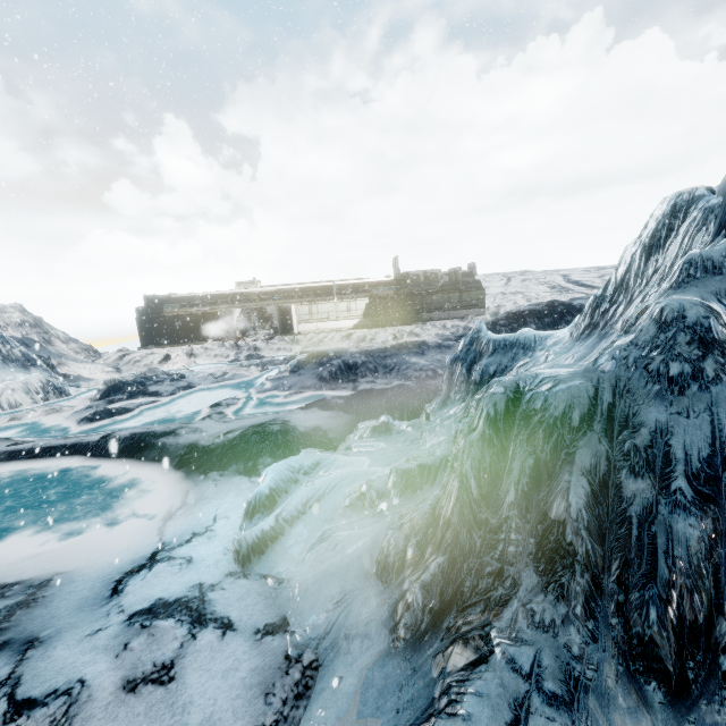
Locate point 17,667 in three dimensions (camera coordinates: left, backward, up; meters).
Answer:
(4.04, -4.24, -3.56)

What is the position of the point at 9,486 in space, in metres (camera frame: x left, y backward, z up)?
(9.98, -10.25, -3.48)

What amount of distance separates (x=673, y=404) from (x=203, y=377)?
22.6 m

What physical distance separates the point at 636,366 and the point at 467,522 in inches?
76.1

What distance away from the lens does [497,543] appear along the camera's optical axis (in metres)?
2.99

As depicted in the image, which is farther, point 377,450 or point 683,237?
point 377,450

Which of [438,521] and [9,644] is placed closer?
[438,521]

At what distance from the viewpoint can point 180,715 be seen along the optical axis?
142 inches

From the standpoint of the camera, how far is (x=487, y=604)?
114 inches

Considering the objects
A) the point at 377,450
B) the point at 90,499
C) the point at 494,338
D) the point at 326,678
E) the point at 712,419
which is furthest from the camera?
the point at 90,499

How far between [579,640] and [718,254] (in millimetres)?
3423

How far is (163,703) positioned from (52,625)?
247 cm

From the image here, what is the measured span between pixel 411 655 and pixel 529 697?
133 cm

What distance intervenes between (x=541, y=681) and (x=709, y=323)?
278 cm

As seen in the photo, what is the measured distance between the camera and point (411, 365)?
17.6 meters

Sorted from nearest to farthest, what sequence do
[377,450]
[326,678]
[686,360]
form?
[686,360] < [326,678] < [377,450]

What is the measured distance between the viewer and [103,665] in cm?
411

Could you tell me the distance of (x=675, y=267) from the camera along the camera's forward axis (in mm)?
3494

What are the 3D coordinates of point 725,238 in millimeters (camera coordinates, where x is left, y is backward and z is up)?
(-3456, -3461, 1184)

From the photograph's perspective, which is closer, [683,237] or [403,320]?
[683,237]

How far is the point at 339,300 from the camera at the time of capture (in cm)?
3406

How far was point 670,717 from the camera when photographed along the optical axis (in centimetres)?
199

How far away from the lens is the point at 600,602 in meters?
2.34
